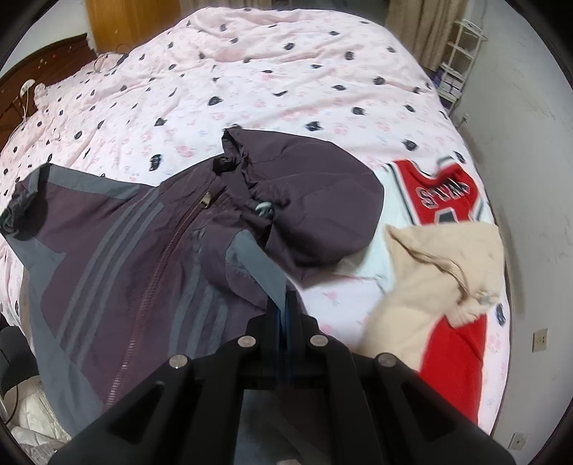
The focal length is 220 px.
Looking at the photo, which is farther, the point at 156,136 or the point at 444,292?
the point at 156,136

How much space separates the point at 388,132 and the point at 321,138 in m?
0.131

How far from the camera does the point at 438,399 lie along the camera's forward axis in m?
0.040

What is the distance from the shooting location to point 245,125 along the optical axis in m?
0.326

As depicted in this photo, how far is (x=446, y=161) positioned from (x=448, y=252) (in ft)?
0.523

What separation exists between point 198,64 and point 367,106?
54.1cm

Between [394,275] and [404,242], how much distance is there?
40 mm

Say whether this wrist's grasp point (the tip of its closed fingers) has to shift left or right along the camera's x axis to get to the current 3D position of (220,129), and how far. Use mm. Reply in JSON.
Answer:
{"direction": "left", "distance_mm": 100}

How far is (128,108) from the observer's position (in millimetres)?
413

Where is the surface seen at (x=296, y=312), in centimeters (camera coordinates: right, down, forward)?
(0.7, 3.2, 9.6)

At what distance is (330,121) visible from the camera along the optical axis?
1.086 feet

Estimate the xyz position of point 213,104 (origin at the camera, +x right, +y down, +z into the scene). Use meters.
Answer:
(-0.132, -0.272, 0.360)

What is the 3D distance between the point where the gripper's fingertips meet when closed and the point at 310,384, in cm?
6.8

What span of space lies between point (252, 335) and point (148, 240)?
0.133 meters

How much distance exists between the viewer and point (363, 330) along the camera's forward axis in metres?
0.190

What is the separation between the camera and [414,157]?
0.955ft

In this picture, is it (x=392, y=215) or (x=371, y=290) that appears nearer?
(x=371, y=290)

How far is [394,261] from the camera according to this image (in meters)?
0.217

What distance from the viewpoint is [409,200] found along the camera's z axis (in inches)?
10.11

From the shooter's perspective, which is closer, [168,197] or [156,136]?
[168,197]

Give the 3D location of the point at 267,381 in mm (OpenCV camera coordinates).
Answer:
(-4, 46, 62)

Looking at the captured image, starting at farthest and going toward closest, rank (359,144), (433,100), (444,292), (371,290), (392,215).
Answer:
(433,100), (359,144), (392,215), (371,290), (444,292)

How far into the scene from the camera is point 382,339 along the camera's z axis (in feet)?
0.540

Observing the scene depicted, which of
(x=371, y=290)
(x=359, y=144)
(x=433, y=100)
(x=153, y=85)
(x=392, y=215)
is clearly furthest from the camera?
(x=153, y=85)

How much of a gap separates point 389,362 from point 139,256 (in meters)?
0.182

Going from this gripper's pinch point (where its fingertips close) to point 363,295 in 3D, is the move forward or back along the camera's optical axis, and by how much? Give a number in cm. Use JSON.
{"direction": "forward", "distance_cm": 8.0}

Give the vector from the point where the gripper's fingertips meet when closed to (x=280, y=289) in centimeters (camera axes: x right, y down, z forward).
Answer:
(-0.1, -1.2, -1.8)
